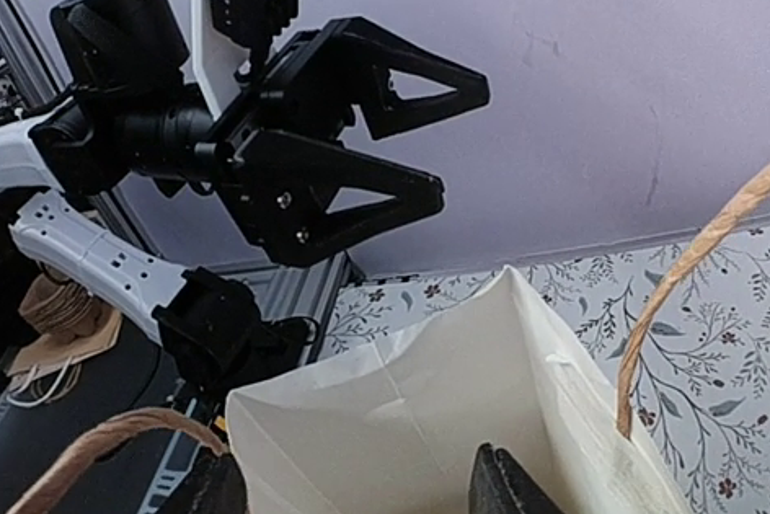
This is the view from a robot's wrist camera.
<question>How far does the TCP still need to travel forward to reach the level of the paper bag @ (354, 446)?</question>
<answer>Around 0.082 m to go.</answer>
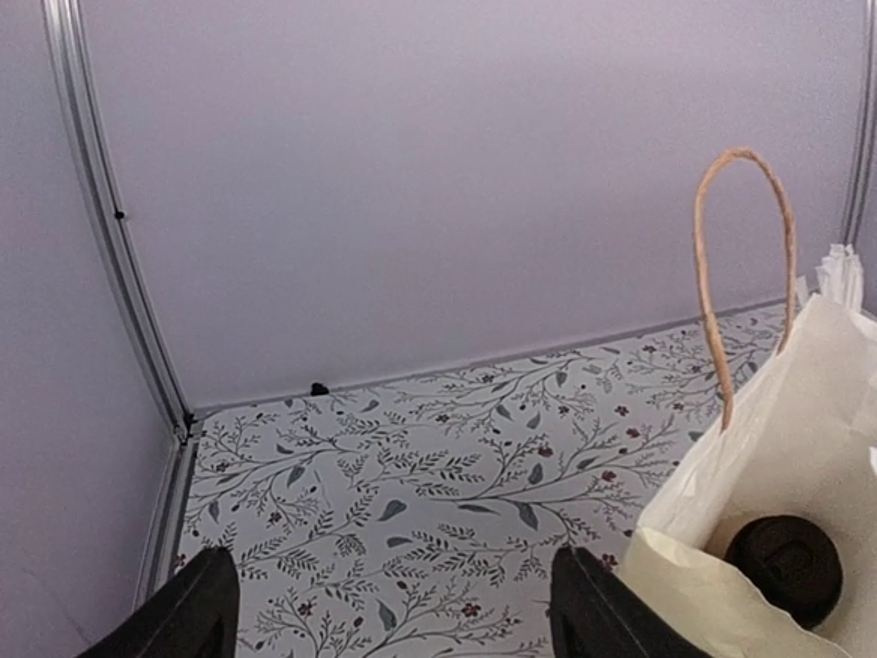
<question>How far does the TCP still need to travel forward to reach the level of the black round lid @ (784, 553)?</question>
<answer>Around 0.085 m to go.</answer>
